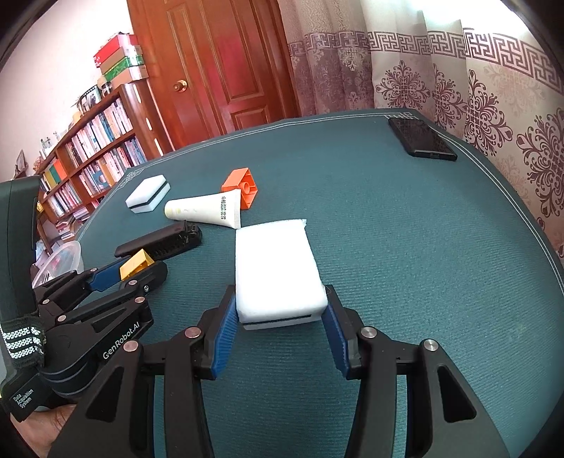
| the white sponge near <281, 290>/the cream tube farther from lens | the cream tube |
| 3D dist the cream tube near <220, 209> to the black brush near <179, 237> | 4.8cm |
